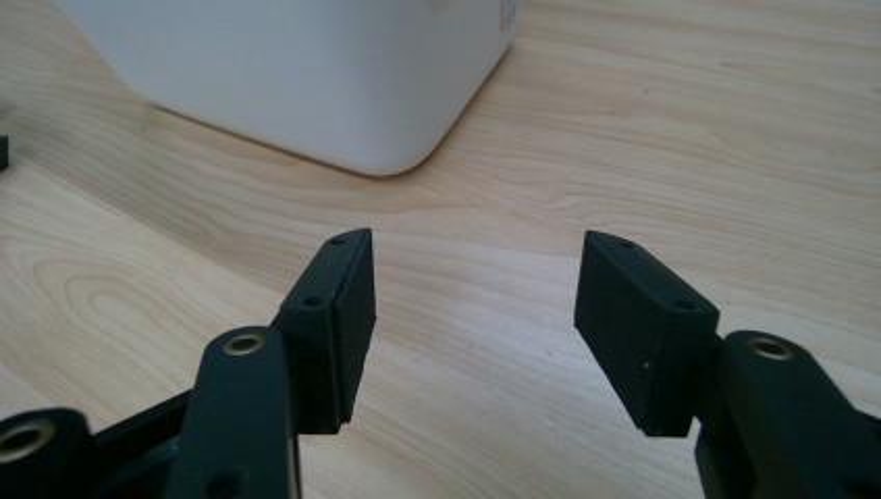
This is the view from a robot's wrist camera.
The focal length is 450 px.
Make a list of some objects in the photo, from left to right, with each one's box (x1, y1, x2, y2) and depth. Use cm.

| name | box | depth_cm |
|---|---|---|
| black plastic part | [0, 410, 91, 499] | 6.2 |
| white plastic container | [58, 0, 517, 175] | 19.6 |
| black plastic part | [89, 391, 189, 499] | 7.4 |
| black plastic part | [164, 326, 301, 499] | 6.1 |
| black plastic part | [272, 229, 376, 435] | 8.5 |
| black plastic part | [576, 231, 719, 437] | 9.2 |
| black plastic part | [719, 331, 881, 497] | 6.2 |

